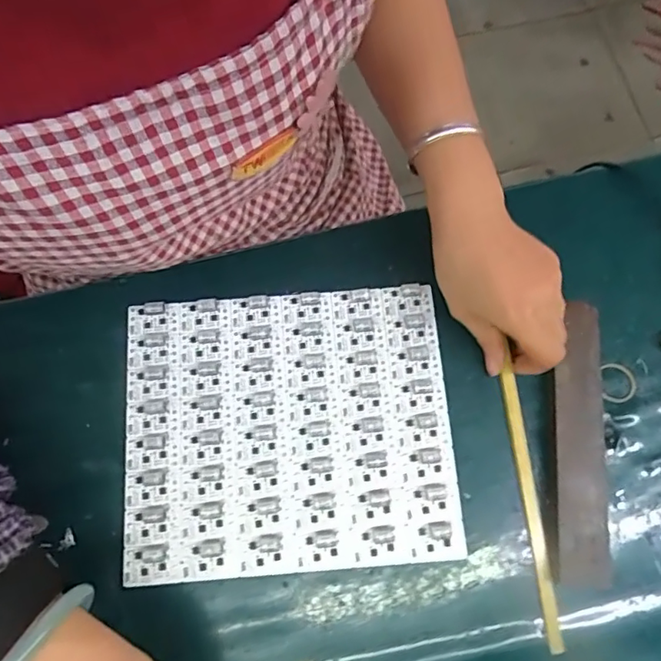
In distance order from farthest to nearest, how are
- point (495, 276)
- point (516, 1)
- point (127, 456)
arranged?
point (516, 1) > point (127, 456) > point (495, 276)

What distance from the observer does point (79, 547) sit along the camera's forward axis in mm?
377

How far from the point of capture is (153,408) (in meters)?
0.397

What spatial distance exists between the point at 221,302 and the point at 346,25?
219mm

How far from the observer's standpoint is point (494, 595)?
371 mm

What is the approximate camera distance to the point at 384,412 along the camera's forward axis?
401 millimetres

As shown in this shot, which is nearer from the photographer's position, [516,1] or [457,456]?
[457,456]

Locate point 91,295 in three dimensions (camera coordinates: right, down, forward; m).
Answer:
(-0.192, -0.028, 0.426)

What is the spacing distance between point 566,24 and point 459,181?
1.487m

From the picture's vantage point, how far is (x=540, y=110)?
59.24 inches

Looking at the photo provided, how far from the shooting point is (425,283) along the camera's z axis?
423mm

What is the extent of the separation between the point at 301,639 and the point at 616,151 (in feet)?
4.673

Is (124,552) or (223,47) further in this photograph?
(124,552)

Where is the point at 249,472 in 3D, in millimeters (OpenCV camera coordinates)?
(-59, 104, 388)

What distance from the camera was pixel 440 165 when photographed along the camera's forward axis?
14.97 inches

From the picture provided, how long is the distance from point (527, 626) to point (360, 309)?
25.3 centimetres

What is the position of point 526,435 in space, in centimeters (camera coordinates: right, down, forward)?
(14.7, 7.9, 39.8)

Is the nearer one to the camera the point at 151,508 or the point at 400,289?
the point at 151,508

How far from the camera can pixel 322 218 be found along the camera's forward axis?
49.7 centimetres

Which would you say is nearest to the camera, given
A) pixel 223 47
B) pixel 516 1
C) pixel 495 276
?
pixel 223 47

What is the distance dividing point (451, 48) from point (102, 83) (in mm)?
281

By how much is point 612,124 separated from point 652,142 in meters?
0.111

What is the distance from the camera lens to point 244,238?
1.451 ft
